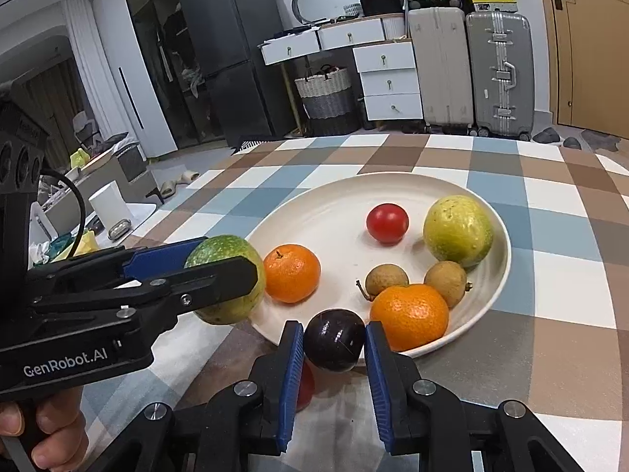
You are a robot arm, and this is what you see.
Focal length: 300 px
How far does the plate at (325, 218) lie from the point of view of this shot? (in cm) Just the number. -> 27.6
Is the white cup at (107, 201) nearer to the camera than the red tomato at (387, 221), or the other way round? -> red tomato
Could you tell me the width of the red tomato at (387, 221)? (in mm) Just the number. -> 31
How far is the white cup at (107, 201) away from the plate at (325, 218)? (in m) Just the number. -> 0.710
